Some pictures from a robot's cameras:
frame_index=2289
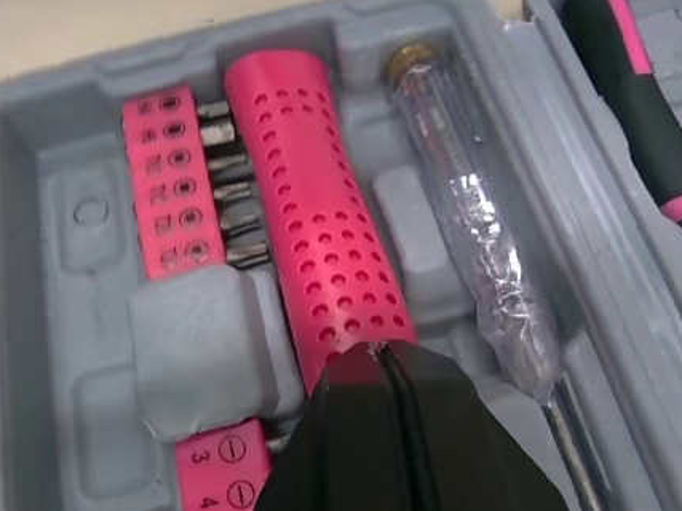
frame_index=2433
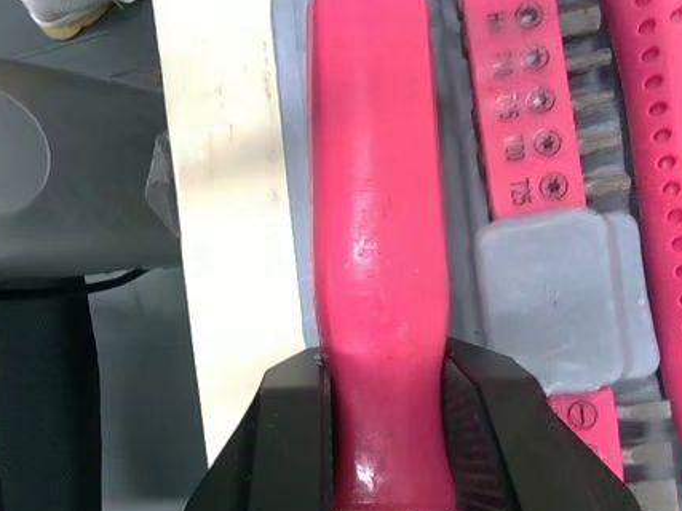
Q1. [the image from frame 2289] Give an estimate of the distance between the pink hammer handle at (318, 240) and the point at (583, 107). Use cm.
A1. 5.4cm

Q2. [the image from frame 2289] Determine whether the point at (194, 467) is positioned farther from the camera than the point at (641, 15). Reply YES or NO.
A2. NO

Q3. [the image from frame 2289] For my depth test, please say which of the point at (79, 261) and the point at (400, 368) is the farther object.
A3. The point at (79, 261)

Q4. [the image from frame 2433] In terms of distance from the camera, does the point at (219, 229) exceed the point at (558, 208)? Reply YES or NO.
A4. YES

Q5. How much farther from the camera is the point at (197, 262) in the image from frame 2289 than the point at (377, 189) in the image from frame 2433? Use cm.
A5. 2.1cm

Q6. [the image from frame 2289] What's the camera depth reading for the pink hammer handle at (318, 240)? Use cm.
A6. 11.3cm

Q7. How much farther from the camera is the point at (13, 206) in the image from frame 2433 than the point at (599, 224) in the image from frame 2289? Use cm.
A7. 12.6cm

